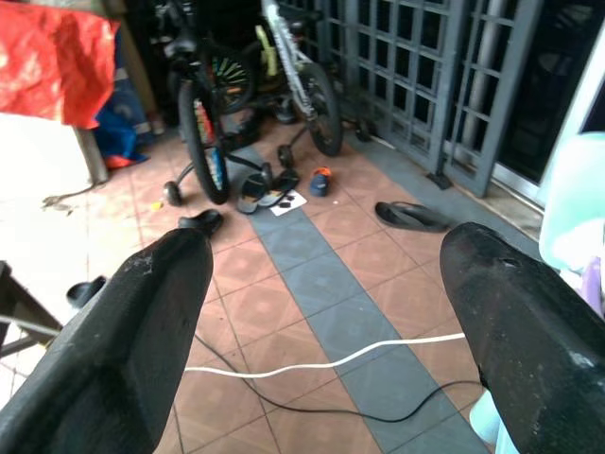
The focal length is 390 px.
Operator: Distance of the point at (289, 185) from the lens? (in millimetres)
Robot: 1417 mm
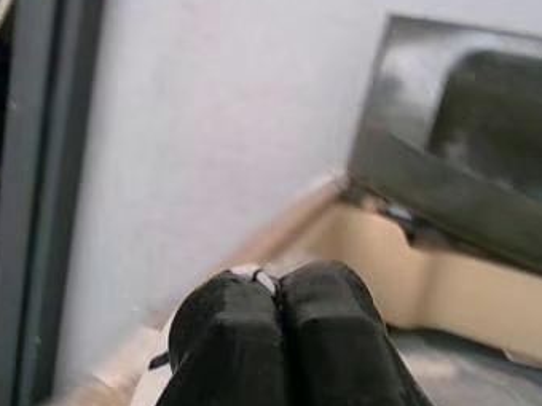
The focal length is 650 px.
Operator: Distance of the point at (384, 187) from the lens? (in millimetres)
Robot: 458 mm
